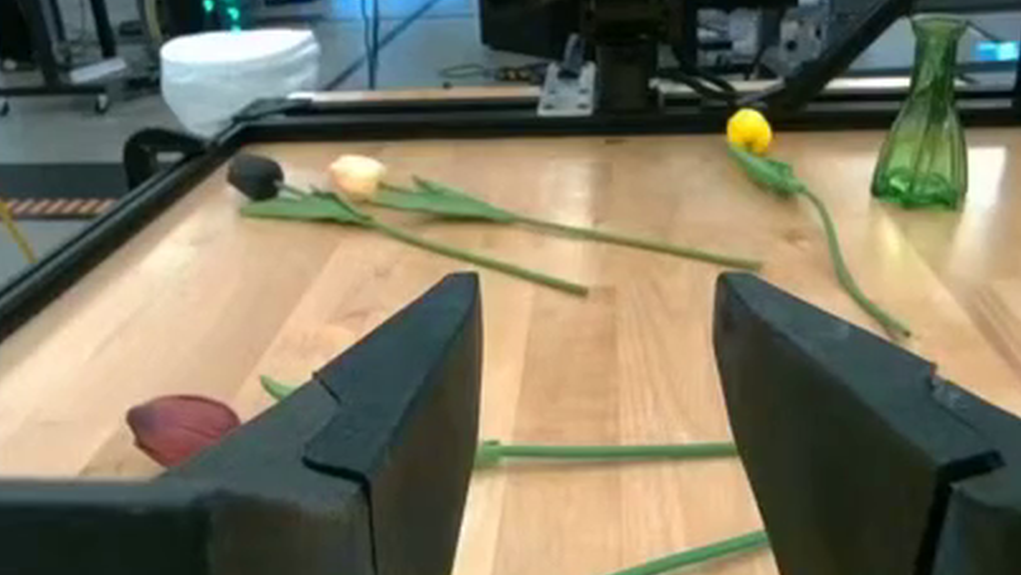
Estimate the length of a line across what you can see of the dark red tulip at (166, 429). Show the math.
Real size ~ 3.7 cm
Endpoints: (136, 445), (219, 403)
Size in the image = sqrt((219 - 136)**2 + (445 - 403)**2) = 93 px
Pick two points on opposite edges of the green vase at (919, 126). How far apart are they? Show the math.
Real size ~ 13.3 cm
Endpoints: (919, 16), (919, 206)
Size in the image = 206 - 16 = 190 px
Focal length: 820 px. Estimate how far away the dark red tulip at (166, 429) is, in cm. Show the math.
Distance from the camera = focal length * real size / size in the image = 820 * 3.7 / 93 = 32.6 cm
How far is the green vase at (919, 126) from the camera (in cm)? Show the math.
Distance from the camera = focal length * real size / size in the image = 820 * 13.3 / 190 = 57.4 cm
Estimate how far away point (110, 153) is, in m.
3.75
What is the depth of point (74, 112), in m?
4.41
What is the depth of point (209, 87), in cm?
249.8
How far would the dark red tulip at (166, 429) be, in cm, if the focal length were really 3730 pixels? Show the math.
Distance from the camera = focal length * real size / size in the image = 3730 * 3.7 / 93 = 148.4 cm
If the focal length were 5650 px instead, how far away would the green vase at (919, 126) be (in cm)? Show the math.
Distance from the camera = focal length * real size / size in the image = 5650 * 13.3 / 190 = 395.5 cm
